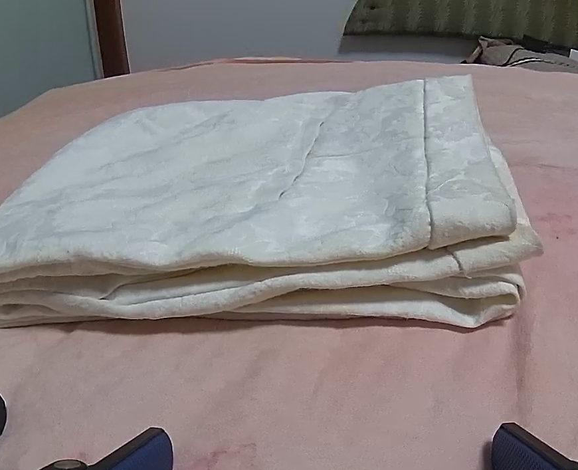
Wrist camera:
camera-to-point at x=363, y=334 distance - 18.5 cm
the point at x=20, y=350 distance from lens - 19.5 cm
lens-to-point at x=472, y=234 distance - 17.6 cm
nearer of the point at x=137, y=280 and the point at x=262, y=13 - the point at x=137, y=280
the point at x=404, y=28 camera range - 133.7 cm
